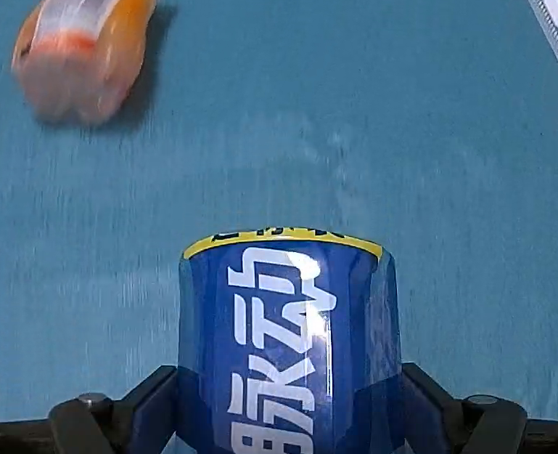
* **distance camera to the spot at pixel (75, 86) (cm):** 21.8
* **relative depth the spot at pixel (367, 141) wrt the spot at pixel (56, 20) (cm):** 5.9
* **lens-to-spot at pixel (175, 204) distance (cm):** 23.9
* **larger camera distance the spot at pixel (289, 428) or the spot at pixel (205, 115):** spot at pixel (205, 115)
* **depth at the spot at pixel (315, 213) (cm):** 24.4
